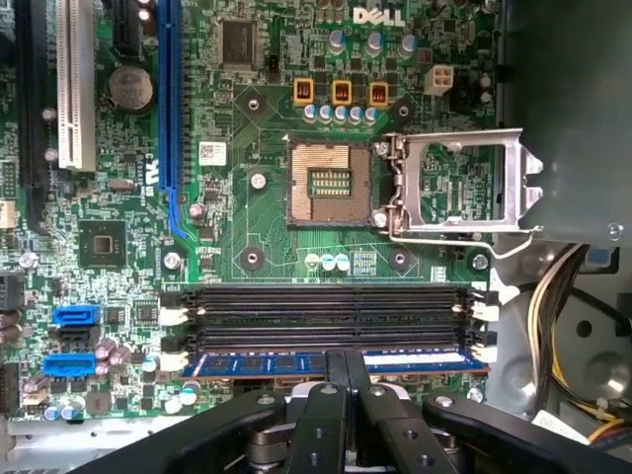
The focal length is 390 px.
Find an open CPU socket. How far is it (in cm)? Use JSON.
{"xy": [329, 183], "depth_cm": 19.5}
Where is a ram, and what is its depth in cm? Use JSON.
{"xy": [414, 362], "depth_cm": 17.6}
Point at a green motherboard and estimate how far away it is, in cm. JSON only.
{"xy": [246, 236], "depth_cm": 19.4}
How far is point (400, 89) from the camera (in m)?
0.196
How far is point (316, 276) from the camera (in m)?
0.198
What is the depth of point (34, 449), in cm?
19.6
